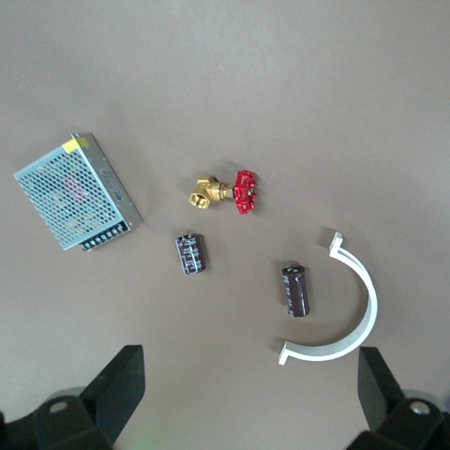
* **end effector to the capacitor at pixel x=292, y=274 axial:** 29.1 centimetres.
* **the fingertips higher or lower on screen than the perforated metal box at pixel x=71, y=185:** Lower.
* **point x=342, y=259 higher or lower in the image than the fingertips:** Higher.
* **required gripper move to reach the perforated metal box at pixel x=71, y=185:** Left: 23.6 centimetres / up: 9.1 centimetres / forward: 28.3 centimetres.
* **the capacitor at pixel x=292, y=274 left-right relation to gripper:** Right.
